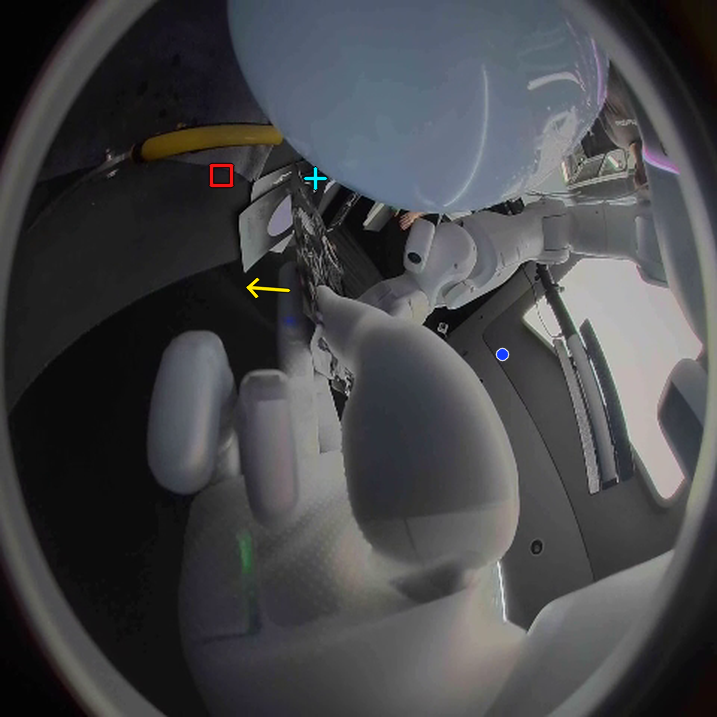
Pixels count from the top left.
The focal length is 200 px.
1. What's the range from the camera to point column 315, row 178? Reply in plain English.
Measured from the camera, point column 315, row 178 is 0.9 ft away.
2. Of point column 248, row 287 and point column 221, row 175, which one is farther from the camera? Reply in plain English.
Of point column 221, row 175 and point column 248, row 287, the one sitting further away is point column 248, row 287.
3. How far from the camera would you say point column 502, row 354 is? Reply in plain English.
From the viewpoint of this photo, point column 502, row 354 is 5.6 ft away.
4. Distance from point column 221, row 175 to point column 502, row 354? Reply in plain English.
Point column 221, row 175 lies at a distance from point column 502, row 354 of about 7.5 ft.
